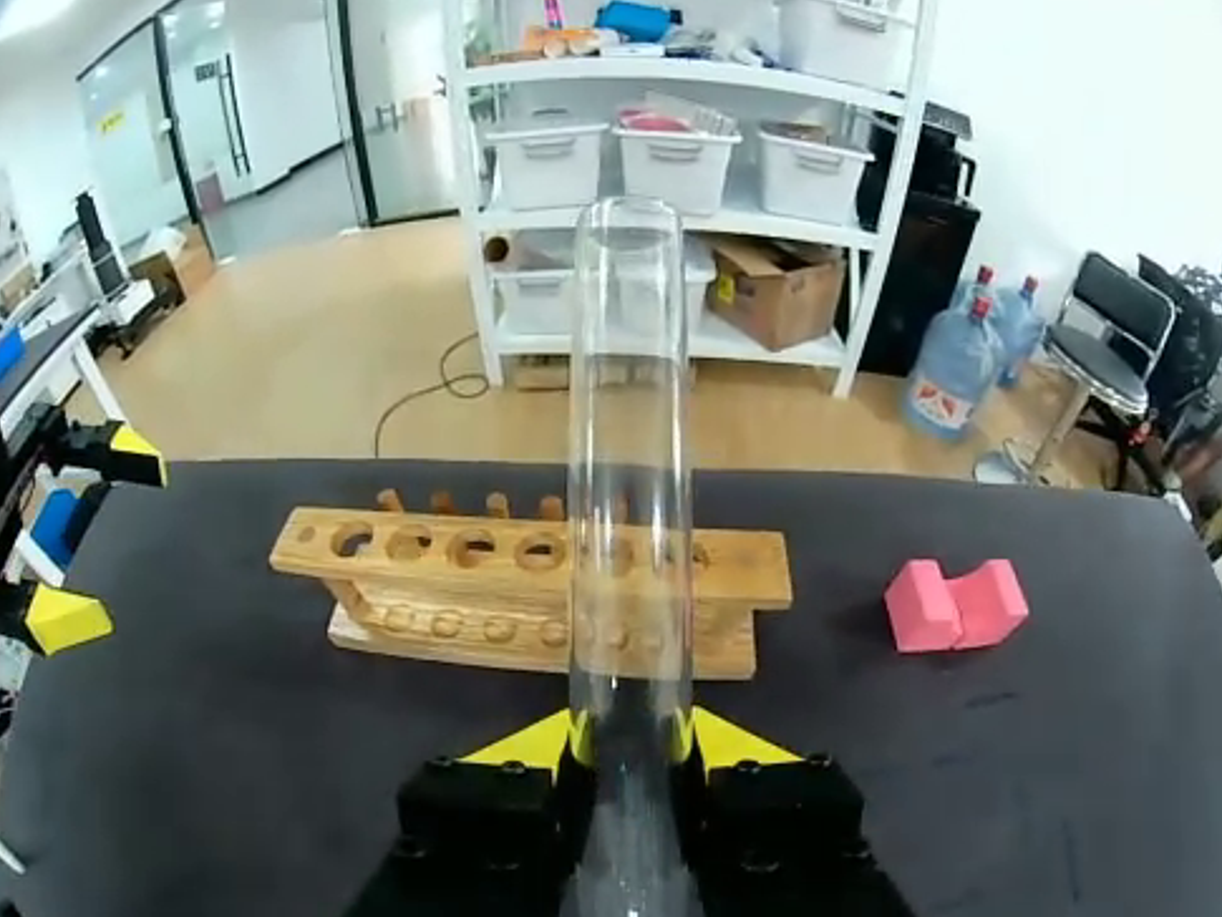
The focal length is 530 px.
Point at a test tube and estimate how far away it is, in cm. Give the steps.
Position in the image: (626, 374)
Edges: (570, 651), (691, 651)
Span in pixels = 691 - 570 = 121 px
Physical span: about 2.3 cm
Distance = focal length * physical span / span in pixels = 530 * 2.3 / 121 = 10.1 cm
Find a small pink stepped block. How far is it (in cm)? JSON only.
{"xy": [968, 613], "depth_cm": 28.0}
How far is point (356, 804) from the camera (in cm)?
21.6
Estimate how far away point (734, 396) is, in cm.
163.3
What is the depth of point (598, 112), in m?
1.326
